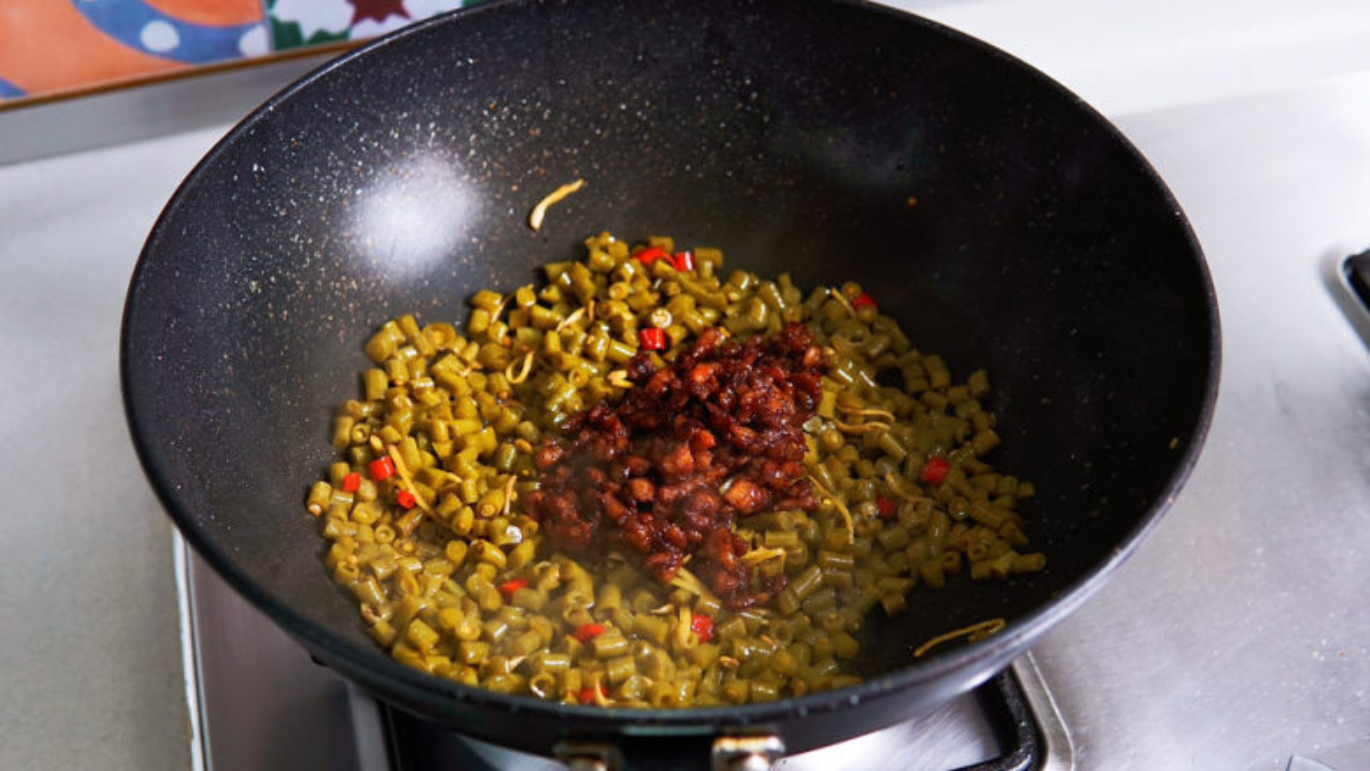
width across the browned minced pork	7.6 centimeters
camera depth of the browned minced pork	49.7 centimeters
